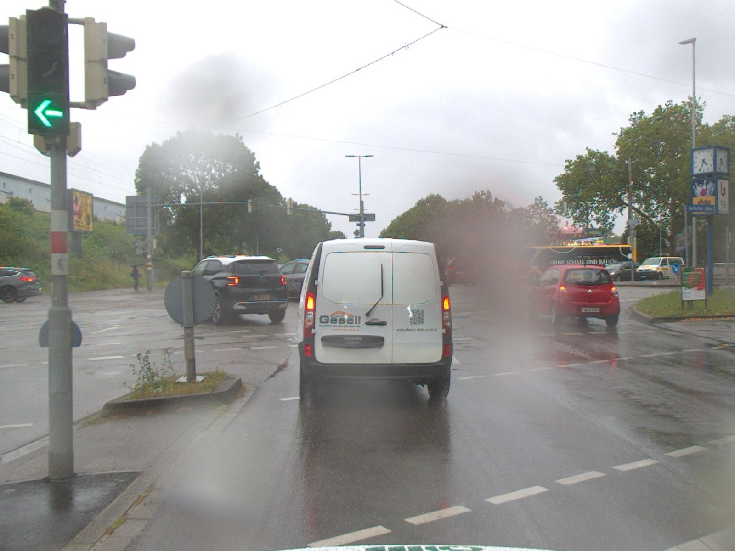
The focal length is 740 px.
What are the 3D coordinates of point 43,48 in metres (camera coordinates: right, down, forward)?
(-2.22, -1.48, 5.12)

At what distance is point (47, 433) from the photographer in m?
5.26

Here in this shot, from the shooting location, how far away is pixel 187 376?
29.1ft

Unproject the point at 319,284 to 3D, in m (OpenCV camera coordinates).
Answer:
(-0.50, 0.09, 7.83)

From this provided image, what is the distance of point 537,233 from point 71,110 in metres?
75.5

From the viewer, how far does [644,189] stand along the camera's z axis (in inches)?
2925

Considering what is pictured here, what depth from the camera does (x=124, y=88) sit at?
545cm

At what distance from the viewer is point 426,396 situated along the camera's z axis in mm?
7821

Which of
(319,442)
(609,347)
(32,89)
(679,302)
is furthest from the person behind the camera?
(679,302)

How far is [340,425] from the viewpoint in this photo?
7.66 meters

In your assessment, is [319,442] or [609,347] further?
[609,347]

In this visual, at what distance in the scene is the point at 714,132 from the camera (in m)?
68.5

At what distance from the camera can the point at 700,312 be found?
19876 millimetres

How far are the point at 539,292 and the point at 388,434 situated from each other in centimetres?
1312

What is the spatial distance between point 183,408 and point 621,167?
7321 centimetres

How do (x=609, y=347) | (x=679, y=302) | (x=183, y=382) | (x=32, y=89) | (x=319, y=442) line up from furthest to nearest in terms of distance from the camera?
(x=679, y=302) > (x=609, y=347) > (x=183, y=382) > (x=319, y=442) > (x=32, y=89)

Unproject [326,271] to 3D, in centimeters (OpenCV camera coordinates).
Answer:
(-43, -4, 779)

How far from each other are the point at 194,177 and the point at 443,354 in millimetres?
66407

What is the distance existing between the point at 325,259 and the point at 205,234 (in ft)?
203

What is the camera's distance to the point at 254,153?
66749mm

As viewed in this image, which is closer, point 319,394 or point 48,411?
point 48,411

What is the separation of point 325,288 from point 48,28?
3654 mm
